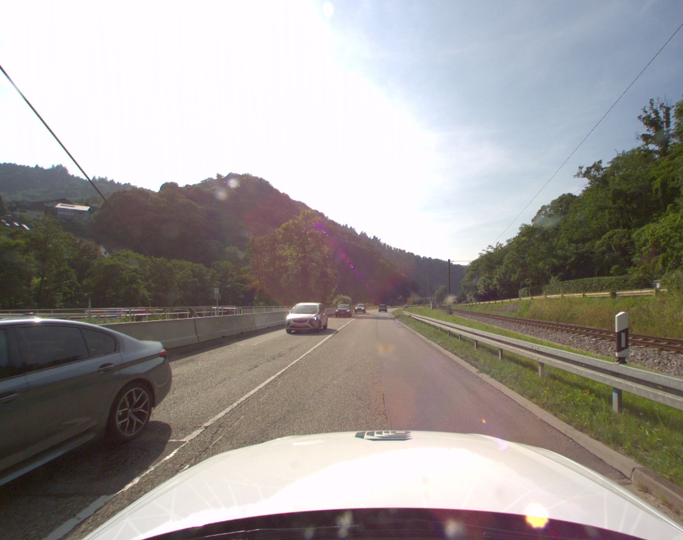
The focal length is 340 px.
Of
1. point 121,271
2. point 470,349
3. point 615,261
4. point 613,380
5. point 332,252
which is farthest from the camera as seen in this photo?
point 121,271

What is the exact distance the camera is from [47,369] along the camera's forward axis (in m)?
3.02

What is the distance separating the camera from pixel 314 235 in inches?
2291

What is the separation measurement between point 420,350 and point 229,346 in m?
7.20

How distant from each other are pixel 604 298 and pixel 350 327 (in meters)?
16.9

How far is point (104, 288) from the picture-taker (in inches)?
2856

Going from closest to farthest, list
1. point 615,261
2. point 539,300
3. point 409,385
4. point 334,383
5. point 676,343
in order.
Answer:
point 409,385 → point 334,383 → point 676,343 → point 539,300 → point 615,261

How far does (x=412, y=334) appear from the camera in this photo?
16.4 m

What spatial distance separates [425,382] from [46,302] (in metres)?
77.2

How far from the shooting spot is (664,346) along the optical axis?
8999 millimetres

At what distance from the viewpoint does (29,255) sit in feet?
209

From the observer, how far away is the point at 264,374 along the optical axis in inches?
299

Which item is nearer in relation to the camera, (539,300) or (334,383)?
(334,383)

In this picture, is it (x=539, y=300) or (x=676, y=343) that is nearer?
(x=676, y=343)

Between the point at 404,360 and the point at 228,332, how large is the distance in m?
9.04

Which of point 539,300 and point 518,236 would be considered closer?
point 539,300

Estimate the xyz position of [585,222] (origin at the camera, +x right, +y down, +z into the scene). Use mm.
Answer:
(34254, -6647, 45056)

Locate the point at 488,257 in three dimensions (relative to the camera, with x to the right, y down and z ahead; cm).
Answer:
(3113, -256, 6901)

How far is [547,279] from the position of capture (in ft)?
141

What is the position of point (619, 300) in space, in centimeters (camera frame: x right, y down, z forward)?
(1629, 173, 1819)

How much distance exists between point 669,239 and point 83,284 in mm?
88229

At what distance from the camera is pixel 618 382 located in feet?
12.3

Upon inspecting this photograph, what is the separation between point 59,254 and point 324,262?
4639cm
